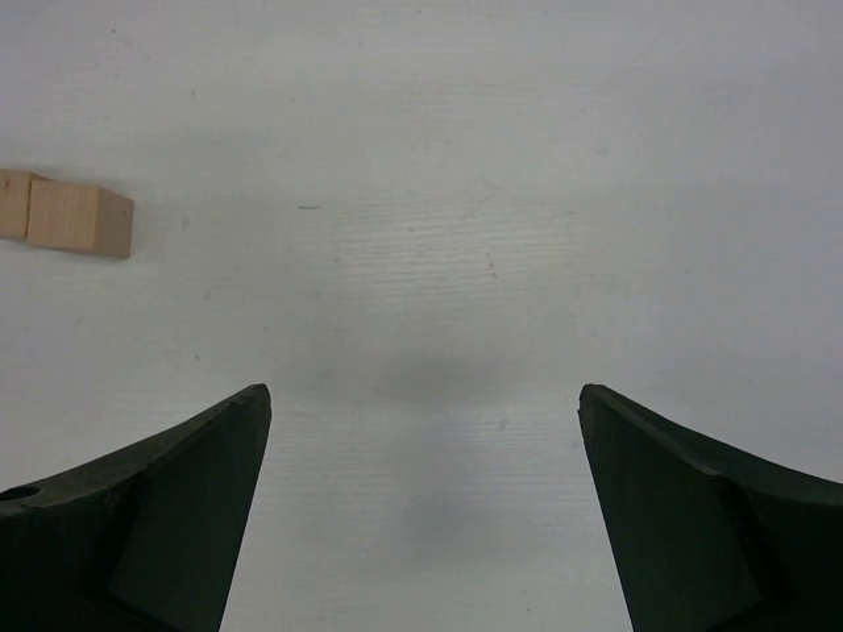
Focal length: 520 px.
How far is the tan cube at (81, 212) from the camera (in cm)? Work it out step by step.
Real size ≈ 3.0 cm
Opposite edges: (76, 252), (85, 184)
Size in pixels = √((85 − 76)² + (252 − 184)²) = 69 px
Distance = focal length × real size / size in pixels = 520 × 3.0 / 69 = 22.6 cm
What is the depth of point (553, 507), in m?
0.26
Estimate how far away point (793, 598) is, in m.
0.07
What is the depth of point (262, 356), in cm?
25.4
